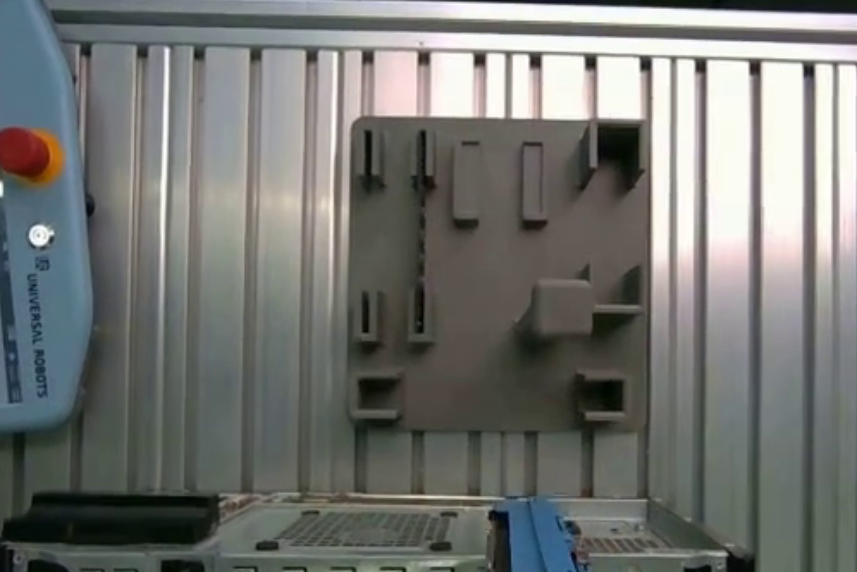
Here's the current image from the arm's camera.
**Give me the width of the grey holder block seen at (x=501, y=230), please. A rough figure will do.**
20 centimeters.

